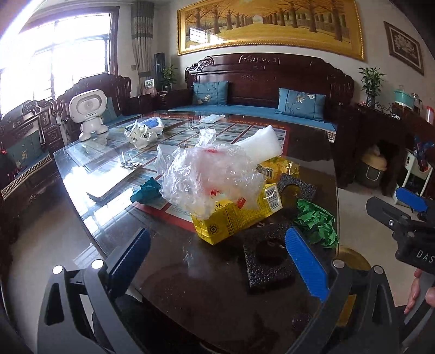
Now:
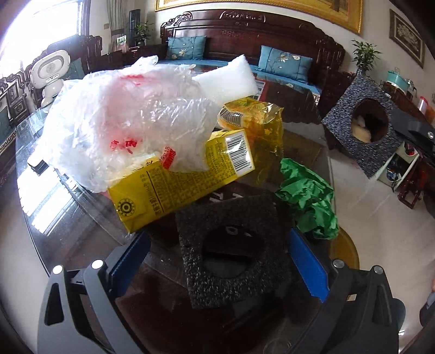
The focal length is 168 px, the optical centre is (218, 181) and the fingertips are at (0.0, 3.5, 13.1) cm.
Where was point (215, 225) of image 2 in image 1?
[263, 239]
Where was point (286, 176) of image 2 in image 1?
[301, 210]
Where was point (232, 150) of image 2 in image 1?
[269, 197]
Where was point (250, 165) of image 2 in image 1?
[280, 205]
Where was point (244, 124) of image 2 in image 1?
[273, 176]
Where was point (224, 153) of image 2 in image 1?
[264, 199]
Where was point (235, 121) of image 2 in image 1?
[268, 175]
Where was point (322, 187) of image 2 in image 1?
[326, 215]
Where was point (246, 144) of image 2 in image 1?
[277, 192]
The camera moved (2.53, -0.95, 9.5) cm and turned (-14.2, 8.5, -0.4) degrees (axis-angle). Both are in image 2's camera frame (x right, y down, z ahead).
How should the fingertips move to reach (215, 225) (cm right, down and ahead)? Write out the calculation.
Match in image 1: (263, 239)
Lens distortion: too large to triangulate
Estimated depth: about 10.6 cm
Right of the camera = (x - centre x) * depth / focal length = (215 - 218) * 10.6 / 168 = -0.2 cm
Down from the camera = (y - centre y) * depth / focal length = (225 - 181) * 10.6 / 168 = 2.8 cm
Offset = (right, down, depth) - fingertips = (-0.2, 2.8, 10.6) - (0.0, 3.5, 13.1) = (-0.2, -0.7, -2.5) cm
Between the fingers? maybe
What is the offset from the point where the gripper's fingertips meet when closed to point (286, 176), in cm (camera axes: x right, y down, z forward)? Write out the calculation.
Match in image 1: (301, 210)
Lens distortion: too large to triangulate
Estimated depth: about 13.9 cm
Right of the camera: about 6.0 cm
Down from the camera: about -0.5 cm
Offset = (right, down, depth) - fingertips = (6.0, -0.5, 13.9) - (0.0, 3.5, 13.1) = (6.0, -4.0, 0.8) cm
Between the fingers? no
